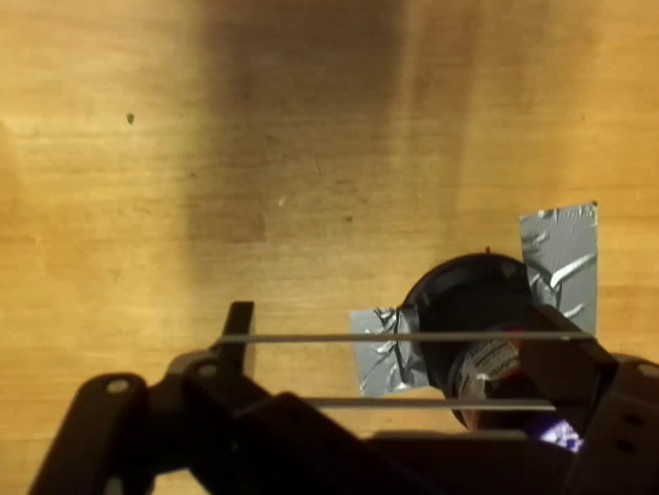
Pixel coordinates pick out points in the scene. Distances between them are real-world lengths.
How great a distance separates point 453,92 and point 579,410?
21.4cm

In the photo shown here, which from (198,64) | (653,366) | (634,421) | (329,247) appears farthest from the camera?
(329,247)

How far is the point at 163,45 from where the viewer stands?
0.917 ft

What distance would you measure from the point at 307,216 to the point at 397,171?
6.2 centimetres

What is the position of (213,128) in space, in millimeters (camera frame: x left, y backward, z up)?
(69, -297, 71)

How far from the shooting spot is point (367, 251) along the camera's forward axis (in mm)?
331

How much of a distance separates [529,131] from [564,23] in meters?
0.06

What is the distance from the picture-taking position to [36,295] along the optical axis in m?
0.32

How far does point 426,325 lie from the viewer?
13.46 inches

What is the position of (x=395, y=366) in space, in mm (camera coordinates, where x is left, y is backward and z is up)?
(-47, -362, -85)

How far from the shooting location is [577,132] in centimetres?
31.6

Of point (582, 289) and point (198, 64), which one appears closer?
point (198, 64)

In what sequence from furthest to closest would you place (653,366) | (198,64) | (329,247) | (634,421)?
(329,247), (198,64), (653,366), (634,421)

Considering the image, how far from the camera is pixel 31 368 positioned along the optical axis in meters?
0.34

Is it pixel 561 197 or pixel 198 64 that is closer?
pixel 198 64

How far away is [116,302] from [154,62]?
0.16 meters

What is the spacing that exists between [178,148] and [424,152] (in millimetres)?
149

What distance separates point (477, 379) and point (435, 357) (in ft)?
0.18

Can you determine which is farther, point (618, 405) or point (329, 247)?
point (329, 247)

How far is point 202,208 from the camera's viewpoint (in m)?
0.31

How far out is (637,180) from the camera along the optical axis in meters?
0.33

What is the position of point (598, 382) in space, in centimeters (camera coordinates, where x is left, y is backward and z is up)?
(-6.5, -12.7, -3.3)

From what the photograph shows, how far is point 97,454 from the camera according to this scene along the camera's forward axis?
3.33 inches
